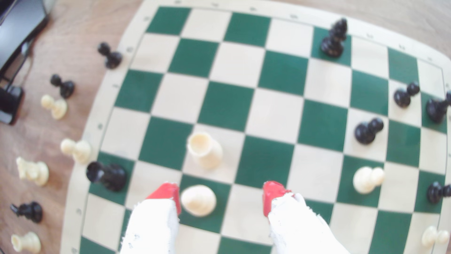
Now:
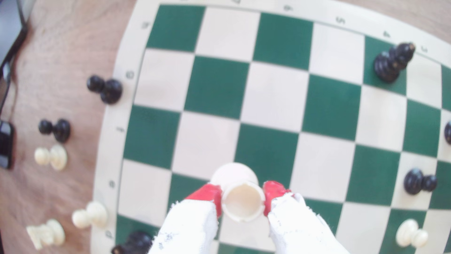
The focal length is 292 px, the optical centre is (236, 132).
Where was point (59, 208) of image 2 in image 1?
[49, 151]
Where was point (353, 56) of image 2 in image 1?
[302, 39]
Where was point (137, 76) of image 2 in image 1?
[135, 50]
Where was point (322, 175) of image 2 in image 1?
[275, 122]
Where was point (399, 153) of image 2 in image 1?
[346, 109]
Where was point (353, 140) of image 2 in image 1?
[301, 95]
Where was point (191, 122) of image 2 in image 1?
[171, 81]
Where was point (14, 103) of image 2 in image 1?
[28, 72]
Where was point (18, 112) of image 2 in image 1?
[30, 79]
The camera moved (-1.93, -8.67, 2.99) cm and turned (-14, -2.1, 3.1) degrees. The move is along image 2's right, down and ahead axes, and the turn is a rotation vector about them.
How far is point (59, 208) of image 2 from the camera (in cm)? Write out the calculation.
In image 1: (49, 151)
Lens distortion: too large to triangulate
Depth by eye ≈ 18.8 cm
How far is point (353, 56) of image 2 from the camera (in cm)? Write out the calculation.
In image 1: (302, 39)
Lens distortion: too large to triangulate
Depth by eye ≈ 17.6 cm
